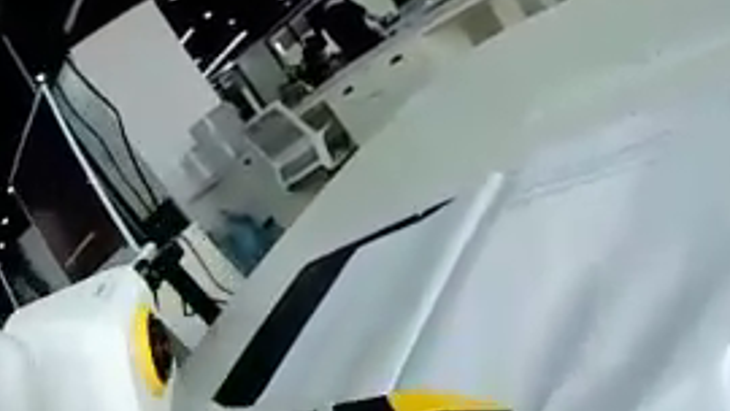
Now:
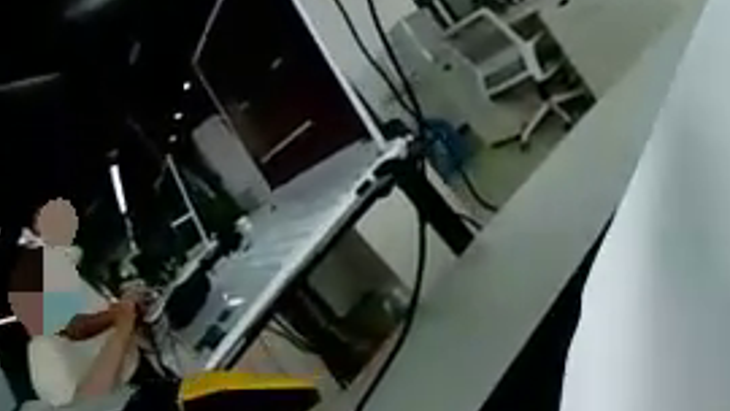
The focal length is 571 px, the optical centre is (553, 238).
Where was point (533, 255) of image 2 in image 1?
[245, 320]
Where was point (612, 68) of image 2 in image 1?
hidden
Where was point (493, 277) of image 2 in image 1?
[221, 340]
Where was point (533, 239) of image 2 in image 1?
[248, 309]
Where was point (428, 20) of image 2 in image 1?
[230, 114]
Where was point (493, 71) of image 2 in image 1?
[287, 163]
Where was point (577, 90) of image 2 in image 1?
hidden
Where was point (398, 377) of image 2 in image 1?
out of view
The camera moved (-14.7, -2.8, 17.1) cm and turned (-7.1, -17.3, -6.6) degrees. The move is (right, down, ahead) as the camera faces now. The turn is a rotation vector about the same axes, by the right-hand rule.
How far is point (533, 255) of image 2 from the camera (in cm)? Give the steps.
Match in image 1: (245, 320)
Lens distortion: too large to triangulate
Depth by eye ≈ 48.3 cm
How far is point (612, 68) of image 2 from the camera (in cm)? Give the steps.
Match in image 1: hidden, so can't triangulate
Depth by eye ≈ 275.9 cm
